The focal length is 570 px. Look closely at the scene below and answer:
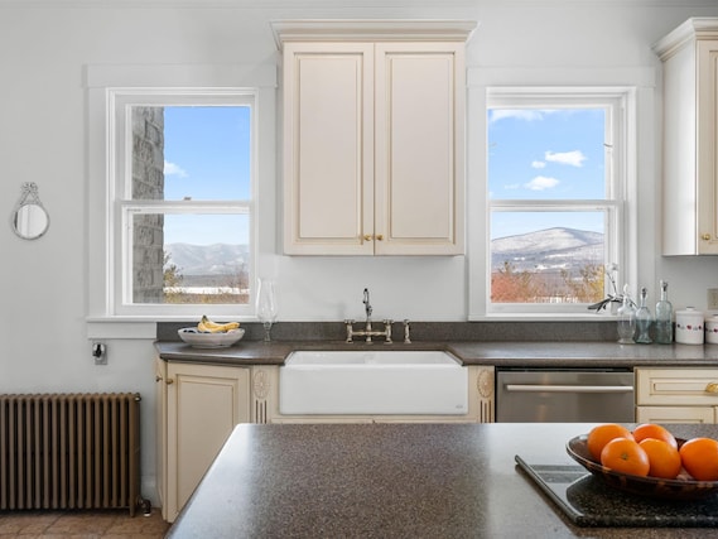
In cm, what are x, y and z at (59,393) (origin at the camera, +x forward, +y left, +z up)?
(307, 164, -68)

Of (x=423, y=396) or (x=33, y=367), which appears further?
(x=33, y=367)

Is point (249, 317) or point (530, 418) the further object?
point (249, 317)

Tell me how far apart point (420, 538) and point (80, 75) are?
3.15 m

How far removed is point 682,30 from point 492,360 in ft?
6.28

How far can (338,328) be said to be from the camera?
3106 millimetres

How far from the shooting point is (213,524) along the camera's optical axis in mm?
834

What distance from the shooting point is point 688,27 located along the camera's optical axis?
9.25 ft

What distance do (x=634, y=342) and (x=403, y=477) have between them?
2.40 m

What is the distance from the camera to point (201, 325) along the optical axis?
284 cm

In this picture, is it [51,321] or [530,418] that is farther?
[51,321]

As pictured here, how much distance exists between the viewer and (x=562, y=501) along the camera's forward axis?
2.98 feet

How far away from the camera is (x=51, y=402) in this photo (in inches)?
114

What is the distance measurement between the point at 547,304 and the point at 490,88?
124cm

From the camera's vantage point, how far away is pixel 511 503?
93cm

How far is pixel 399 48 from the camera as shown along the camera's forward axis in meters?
2.77

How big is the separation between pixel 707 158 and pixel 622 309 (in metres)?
0.84

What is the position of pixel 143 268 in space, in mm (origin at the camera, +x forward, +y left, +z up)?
(3217, 1230, 7)

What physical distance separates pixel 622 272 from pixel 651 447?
2.55 m

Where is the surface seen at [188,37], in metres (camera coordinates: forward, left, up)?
(3.09, 0.93, 1.27)

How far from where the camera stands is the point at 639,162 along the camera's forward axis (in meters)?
3.16
